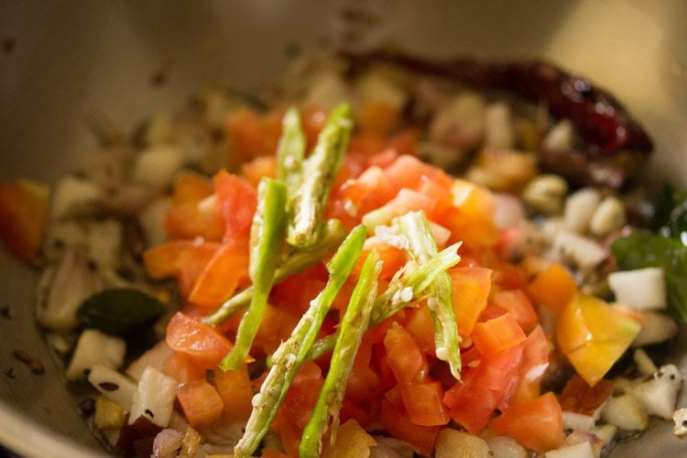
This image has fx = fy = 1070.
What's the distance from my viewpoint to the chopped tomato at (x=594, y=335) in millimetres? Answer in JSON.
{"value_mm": 196}
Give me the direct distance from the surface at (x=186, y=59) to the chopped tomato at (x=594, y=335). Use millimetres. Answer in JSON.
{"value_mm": 116}
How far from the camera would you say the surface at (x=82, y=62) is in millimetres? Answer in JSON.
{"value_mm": 237}
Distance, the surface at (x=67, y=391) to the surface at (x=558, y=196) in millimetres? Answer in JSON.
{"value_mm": 110}
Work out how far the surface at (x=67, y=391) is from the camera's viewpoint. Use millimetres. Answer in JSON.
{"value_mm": 199}
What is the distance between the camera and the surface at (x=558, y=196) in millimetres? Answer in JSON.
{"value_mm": 232}
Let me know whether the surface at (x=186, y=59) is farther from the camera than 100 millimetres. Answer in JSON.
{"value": true}
